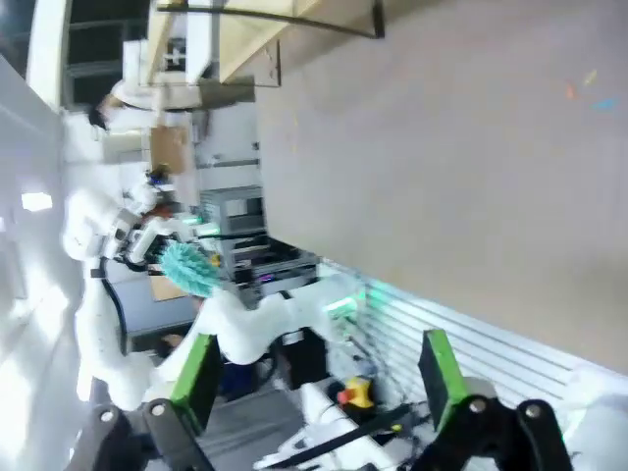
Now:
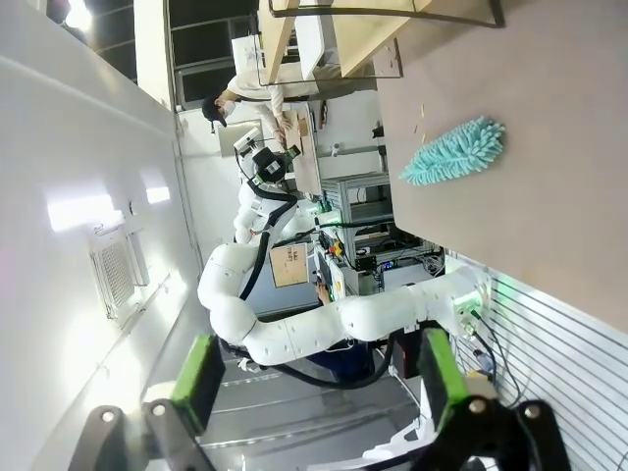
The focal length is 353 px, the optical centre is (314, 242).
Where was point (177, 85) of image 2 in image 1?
[65, 86]
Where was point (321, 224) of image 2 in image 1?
[199, 235]
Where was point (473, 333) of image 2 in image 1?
[349, 338]
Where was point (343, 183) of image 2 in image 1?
[221, 195]
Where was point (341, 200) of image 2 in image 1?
[219, 212]
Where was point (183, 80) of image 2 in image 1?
[74, 82]
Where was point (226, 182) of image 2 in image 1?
[106, 191]
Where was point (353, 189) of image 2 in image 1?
[231, 201]
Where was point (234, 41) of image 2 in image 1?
[125, 44]
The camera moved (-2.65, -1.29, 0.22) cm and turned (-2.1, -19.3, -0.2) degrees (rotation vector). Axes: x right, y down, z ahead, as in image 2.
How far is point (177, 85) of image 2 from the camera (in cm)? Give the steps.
Match in image 1: (65, 86)
Lens distortion: too large to triangulate
Depth ≈ 564.8 cm
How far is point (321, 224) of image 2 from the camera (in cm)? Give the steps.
Match in image 1: (199, 235)
Lens distortion: small
With the camera's turn undone = (199, 235) rotated by (2.1, 19.3, 0.2) degrees = (322, 222)
Parallax in y = 222 - 224 = -2 px, too small to triangulate
Depth ≈ 261.5 cm
